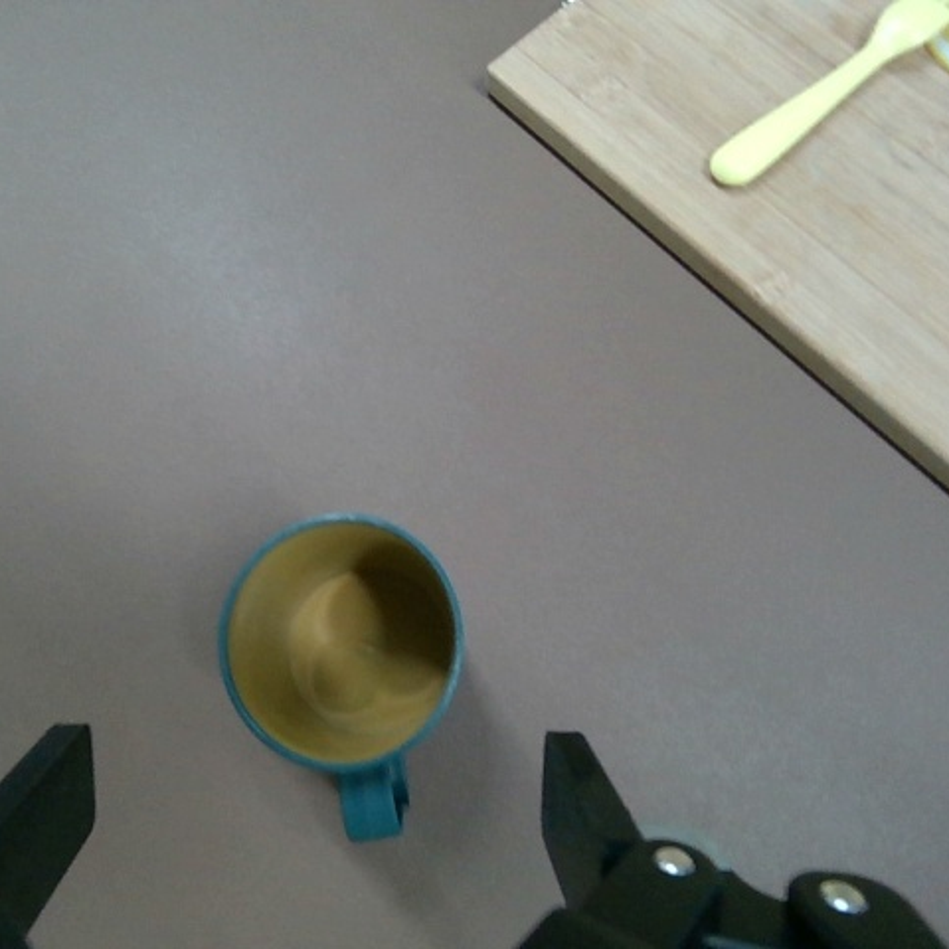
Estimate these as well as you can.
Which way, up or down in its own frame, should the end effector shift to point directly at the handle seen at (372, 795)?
down
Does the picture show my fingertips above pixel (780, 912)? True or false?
True
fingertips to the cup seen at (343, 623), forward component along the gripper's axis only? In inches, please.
7.1
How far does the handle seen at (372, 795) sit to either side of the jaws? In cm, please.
right: 1.2
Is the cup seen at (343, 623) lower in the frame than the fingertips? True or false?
False
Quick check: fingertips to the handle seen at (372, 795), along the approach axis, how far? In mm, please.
79
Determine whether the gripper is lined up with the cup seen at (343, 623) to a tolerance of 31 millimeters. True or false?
True
